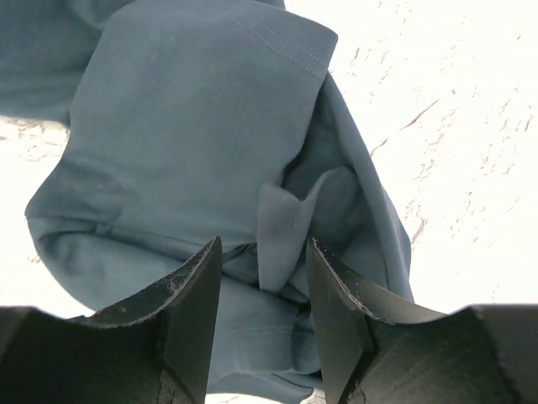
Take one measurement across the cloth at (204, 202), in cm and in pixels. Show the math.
Actual size ≈ 20.1 cm
Edges: (29, 202), (390, 202)
Apparent size = 390 − 29 = 361 px
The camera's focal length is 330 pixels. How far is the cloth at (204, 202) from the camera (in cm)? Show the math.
Depth = focal length × actual size / apparent size = 330 × 20.1 / 361 = 18.4 cm
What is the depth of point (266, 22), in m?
0.178
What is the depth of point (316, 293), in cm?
12.3
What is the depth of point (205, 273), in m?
0.110
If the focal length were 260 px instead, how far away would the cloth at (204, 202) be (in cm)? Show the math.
Depth = focal length × actual size / apparent size = 260 × 20.1 / 361 = 14.5 cm
